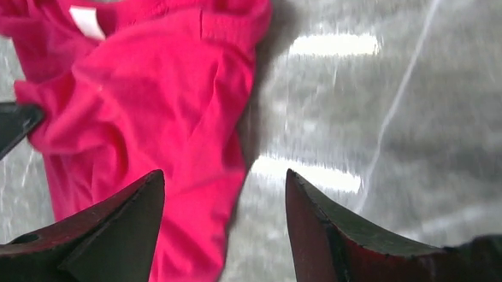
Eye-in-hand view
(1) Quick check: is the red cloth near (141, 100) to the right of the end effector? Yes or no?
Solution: No.
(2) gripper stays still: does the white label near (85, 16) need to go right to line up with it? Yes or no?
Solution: Yes.
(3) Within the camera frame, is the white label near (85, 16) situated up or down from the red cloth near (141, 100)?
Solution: Up.
